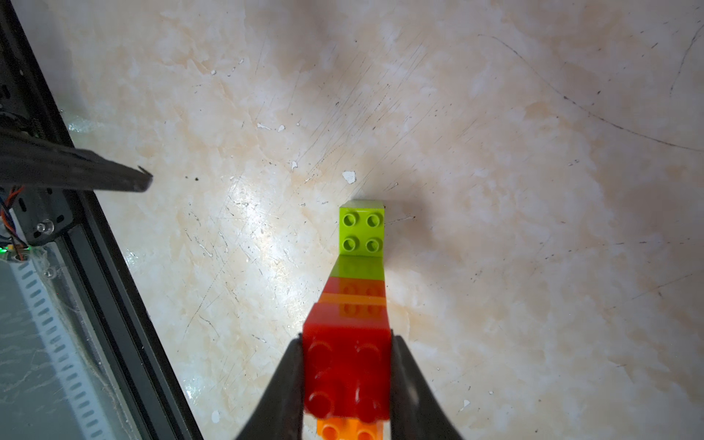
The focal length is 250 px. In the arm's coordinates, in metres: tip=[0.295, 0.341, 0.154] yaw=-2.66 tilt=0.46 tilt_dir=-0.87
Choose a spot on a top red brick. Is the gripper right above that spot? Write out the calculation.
Top red brick: pixel (346, 371)
Spot straight below the gripper: (345, 352)
Gap right in the image ≈ 0.001 m
Gap up in the image ≈ -0.002 m
Image right, in the arm's axes = (cos(yaw), sin(yaw)) = (cos(-2.66), sin(-2.66)) = (-0.886, -0.463)
Image up, in the arm's axes = (-sin(yaw), cos(yaw)) = (0.463, -0.886)
Move = gap right × image right + gap up × image up = 0.001 × (-0.886, -0.463) + (-0.002) × (0.463, -0.886) = (-0.002, 0.001) m
New position = tip + move = (0.295, 0.341) + (-0.002, 0.001) = (0.293, 0.342) m
Distance to move = √((-0.002)² + 0.001²) = 0.002 m
Lined up (within 0.02 m)? 0.002 < 0.02, so yes
